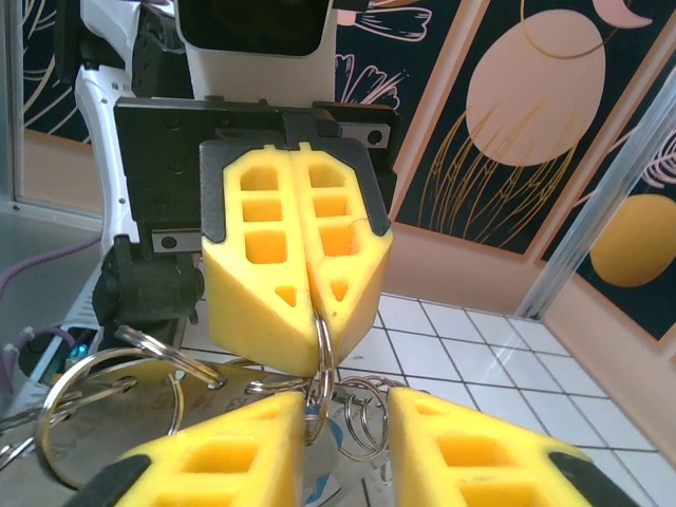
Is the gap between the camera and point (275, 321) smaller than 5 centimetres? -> no
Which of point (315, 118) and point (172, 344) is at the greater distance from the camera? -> point (172, 344)
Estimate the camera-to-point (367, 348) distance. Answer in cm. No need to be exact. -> 61 centimetres
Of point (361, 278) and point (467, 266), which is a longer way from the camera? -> point (467, 266)
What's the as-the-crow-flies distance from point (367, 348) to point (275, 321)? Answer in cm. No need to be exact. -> 53 centimetres
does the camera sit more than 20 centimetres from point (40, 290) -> yes
